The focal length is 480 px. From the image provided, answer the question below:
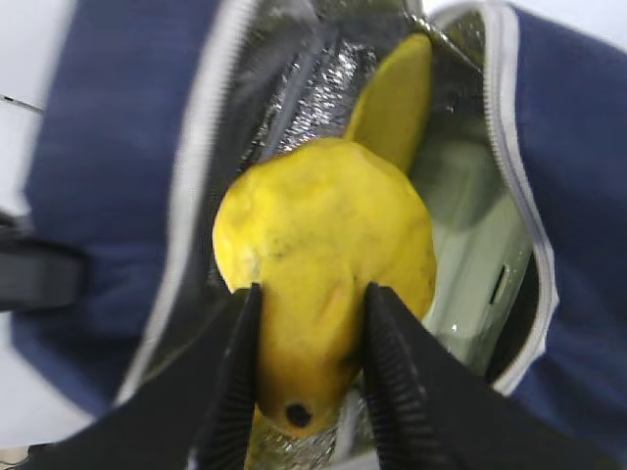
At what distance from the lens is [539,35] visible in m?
0.139

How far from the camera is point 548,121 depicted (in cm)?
14.0

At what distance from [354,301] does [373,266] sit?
1.0 cm

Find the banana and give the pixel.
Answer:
(397, 98)

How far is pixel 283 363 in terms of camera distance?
99 millimetres

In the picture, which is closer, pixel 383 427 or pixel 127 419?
pixel 127 419

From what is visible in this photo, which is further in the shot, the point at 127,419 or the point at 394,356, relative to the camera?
the point at 394,356

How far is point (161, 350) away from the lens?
0.228 meters

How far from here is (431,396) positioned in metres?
0.073

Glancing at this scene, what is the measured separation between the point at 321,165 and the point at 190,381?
0.191 feet

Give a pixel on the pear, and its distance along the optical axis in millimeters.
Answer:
(328, 258), 105 millimeters

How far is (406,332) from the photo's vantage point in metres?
0.092

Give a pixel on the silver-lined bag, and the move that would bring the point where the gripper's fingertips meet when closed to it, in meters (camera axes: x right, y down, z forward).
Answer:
[578, 176], offset (0.078, -0.037, 0.020)

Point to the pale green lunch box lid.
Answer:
[470, 265]

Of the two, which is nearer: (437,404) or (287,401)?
(437,404)

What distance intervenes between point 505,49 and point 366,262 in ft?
0.253

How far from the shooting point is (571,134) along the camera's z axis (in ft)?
0.458

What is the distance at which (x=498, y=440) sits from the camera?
0.061 m

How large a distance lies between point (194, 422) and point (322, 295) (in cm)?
4.1

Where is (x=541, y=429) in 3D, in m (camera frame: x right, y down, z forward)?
(0.030, 0.028, 0.064)

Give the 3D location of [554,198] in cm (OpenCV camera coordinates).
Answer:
(7.3, -0.6, 14.7)
